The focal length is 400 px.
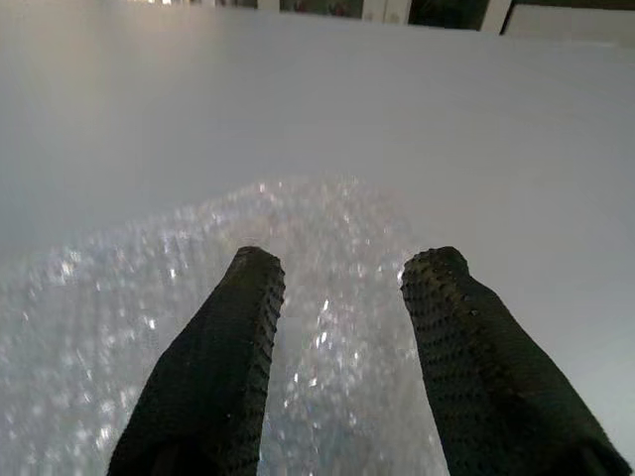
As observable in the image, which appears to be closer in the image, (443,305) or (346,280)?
(443,305)

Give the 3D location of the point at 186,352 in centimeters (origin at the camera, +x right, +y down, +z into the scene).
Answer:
(-2.1, 1.9, 6.4)

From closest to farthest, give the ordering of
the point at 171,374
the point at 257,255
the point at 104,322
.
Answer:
the point at 171,374 < the point at 257,255 < the point at 104,322

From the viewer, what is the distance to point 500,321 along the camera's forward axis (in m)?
0.069

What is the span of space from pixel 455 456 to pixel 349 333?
0.078 metres

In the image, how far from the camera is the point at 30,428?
4.73 inches

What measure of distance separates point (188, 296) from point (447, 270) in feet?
0.354

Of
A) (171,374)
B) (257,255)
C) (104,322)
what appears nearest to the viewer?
(171,374)

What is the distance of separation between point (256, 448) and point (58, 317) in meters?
0.118

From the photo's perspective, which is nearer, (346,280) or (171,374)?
(171,374)

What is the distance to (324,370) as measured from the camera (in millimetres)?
137

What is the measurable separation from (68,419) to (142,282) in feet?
0.177

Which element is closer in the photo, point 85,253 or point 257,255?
point 257,255

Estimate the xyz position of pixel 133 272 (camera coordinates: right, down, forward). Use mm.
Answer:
(-76, 16, 165)

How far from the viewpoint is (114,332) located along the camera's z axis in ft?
0.474

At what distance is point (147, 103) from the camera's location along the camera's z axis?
29.0 centimetres

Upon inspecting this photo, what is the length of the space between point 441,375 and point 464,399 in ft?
0.033

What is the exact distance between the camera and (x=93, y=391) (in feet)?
0.423

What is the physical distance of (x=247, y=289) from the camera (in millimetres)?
78

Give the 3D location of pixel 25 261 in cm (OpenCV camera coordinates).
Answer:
(-12.5, 1.2, 16.9)

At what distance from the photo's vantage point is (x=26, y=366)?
0.440 ft

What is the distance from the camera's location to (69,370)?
0.439ft

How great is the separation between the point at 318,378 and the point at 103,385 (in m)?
0.070
